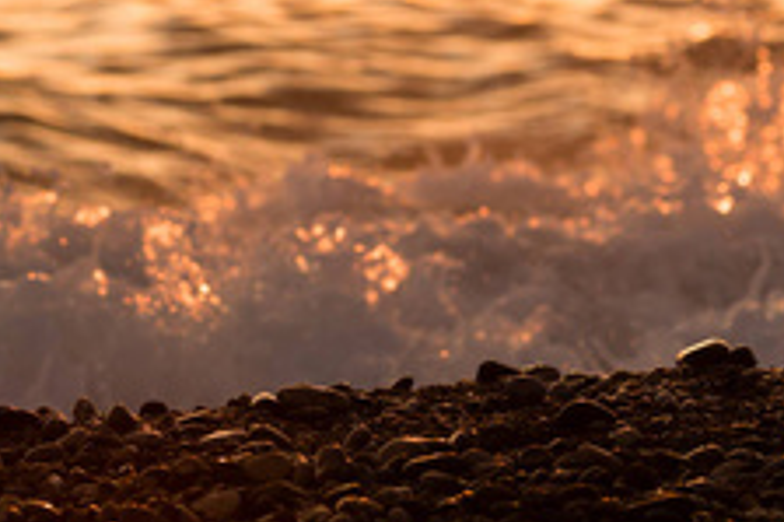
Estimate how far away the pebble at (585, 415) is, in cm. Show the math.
Opposite edges: (553, 425), (615, 415)
Actual size ≈ 22.2 cm
Size in pixels = √((615 - 553)² + (425 - 415)²) = 63 px
Focal length ≈ 1700 px
Depth = focal length × actual size / size in pixels = 1700 × 22.2 / 63 = 599.0 cm
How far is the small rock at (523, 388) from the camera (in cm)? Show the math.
Opposite edges: (499, 389), (547, 389)
Actual size ≈ 18.0 cm
Size in pixels = 547 - 499 = 48 px
Depth = focal length × actual size / size in pixels = 1700 × 18.0 / 48 = 637.5 cm
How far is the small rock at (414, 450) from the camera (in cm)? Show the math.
Opposite edges: (376, 458), (450, 438)
Actual size ≈ 25.7 cm
Size in pixels = √((450 - 376)² + (458 - 438)²) = 77 px
Depth = focal length × actual size / size in pixels = 1700 × 25.7 / 77 = 567.4 cm
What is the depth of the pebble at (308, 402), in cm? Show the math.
Opposite edges: (275, 401), (348, 401)
Actual size ≈ 27.6 cm
Size in pixels = 348 - 275 = 73 px
Depth = focal length × actual size / size in pixels = 1700 × 27.6 / 73 = 642.7 cm
